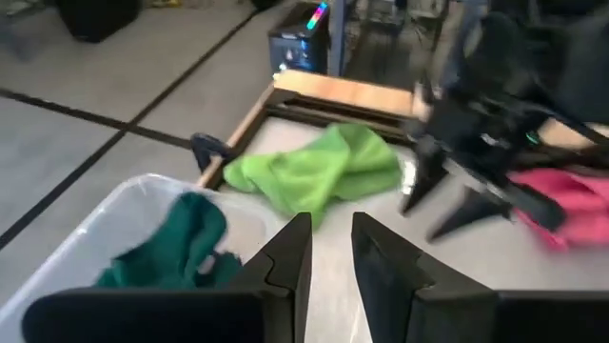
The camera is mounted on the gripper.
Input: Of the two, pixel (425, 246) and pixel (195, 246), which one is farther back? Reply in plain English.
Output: Seen from the camera, of pixel (425, 246) and pixel (195, 246) the further one is pixel (425, 246).
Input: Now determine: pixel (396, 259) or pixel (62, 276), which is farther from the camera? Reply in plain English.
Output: Between pixel (396, 259) and pixel (62, 276), the greater distance from the camera belongs to pixel (62, 276).
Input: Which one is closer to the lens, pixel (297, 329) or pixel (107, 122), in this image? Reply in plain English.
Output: Of pixel (297, 329) and pixel (107, 122), nearest the camera position is pixel (297, 329).
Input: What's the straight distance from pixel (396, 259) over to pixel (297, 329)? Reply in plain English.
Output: The distance from pixel (396, 259) to pixel (297, 329) is 1.1 inches.
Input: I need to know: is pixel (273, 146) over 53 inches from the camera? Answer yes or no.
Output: no
